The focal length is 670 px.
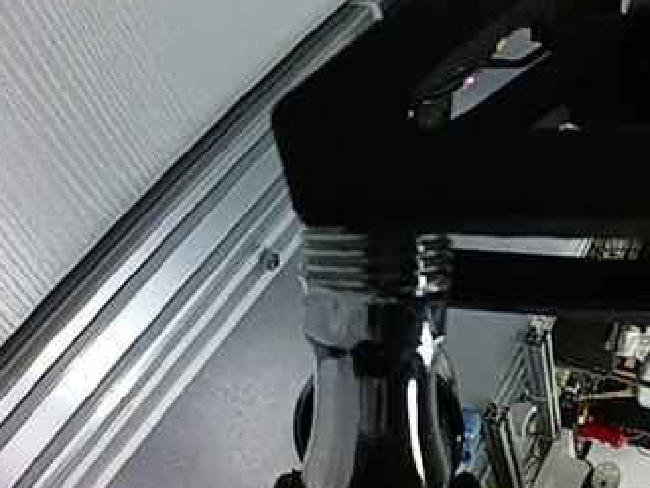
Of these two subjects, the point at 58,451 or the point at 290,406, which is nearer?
the point at 58,451

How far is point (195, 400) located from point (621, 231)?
13.96 inches

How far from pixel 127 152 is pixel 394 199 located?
0.275m

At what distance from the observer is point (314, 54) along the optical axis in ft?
1.335

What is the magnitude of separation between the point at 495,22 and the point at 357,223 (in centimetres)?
2.9

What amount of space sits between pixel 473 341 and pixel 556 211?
0.633 meters

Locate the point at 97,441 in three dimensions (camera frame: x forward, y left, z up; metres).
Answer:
(0.336, 0.121, -0.107)

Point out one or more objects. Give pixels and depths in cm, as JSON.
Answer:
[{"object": "faucet", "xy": [371, 424], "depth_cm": 8.2}]

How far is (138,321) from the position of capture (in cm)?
34.2

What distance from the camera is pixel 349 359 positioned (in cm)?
8.2

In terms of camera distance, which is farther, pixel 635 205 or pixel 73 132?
pixel 73 132

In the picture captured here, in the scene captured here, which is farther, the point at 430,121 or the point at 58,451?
the point at 58,451

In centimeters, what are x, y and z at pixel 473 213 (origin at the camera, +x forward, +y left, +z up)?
(7.2, -1.6, 0.3)

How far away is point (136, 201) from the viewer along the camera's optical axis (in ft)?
1.107

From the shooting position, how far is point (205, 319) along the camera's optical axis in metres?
0.379

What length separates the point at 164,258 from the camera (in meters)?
0.346

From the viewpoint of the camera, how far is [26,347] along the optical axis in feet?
0.983

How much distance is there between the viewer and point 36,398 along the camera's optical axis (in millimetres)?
303
